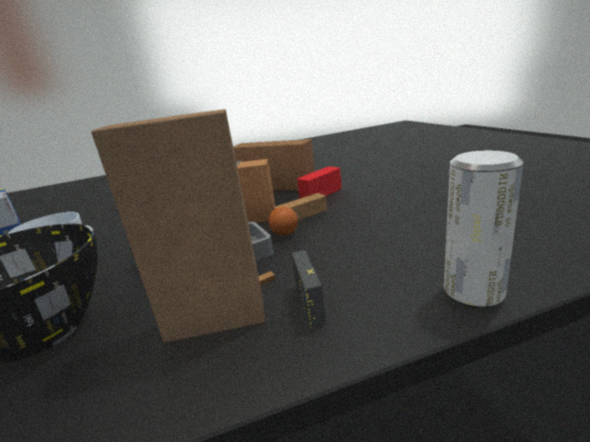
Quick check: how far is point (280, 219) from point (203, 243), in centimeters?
20.2
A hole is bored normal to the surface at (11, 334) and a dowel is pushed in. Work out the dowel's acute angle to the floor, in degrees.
25
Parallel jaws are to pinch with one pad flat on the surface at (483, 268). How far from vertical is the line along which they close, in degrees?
90
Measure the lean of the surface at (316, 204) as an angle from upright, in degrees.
1
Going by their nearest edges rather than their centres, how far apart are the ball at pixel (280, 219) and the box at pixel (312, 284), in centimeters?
12.2
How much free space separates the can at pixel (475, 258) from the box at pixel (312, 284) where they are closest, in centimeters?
12.1
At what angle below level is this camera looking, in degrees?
23
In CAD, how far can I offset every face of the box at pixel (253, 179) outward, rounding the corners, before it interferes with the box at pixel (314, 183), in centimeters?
6.4
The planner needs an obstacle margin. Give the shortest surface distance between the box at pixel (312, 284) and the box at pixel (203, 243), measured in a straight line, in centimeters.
3.8
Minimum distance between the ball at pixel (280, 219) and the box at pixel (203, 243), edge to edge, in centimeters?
14.3
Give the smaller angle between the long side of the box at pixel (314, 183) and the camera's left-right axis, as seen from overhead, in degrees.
43
